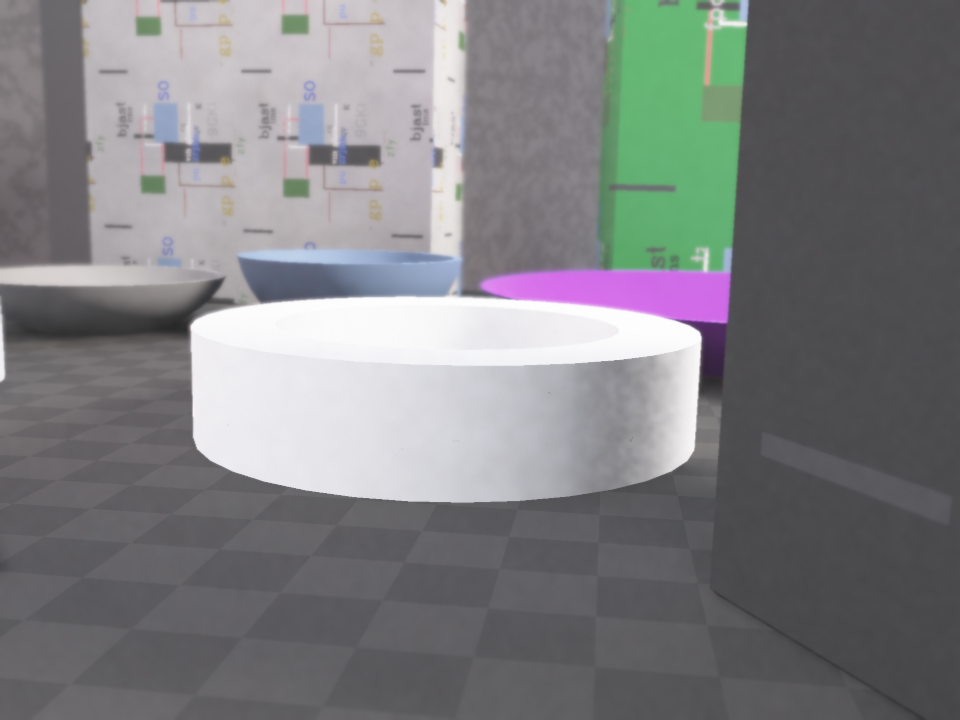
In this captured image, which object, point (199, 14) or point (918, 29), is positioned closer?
point (918, 29)

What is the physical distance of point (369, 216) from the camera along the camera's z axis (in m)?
0.44

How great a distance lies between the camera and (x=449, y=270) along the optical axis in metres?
0.35

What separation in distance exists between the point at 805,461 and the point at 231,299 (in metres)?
0.38

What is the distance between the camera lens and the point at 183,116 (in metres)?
0.45

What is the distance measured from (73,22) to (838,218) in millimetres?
1722

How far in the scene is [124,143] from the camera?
45.6 centimetres

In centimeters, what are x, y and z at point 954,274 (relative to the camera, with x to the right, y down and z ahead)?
(4.6, -0.8, 9.6)

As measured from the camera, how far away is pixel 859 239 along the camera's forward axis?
10.7cm

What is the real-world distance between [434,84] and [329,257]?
0.09 m

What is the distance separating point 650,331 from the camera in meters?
0.22

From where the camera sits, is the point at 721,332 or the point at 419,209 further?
the point at 419,209

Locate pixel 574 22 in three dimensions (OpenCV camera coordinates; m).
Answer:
(0.447, -1.596, 4.696)

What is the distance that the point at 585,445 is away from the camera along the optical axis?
17.7 centimetres

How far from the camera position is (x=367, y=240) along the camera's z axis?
1.439 feet

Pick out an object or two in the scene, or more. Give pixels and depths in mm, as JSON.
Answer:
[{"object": "bowl", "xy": [104, 301], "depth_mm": 329}]

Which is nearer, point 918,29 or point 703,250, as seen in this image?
point 918,29

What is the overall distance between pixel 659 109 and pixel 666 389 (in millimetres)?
286
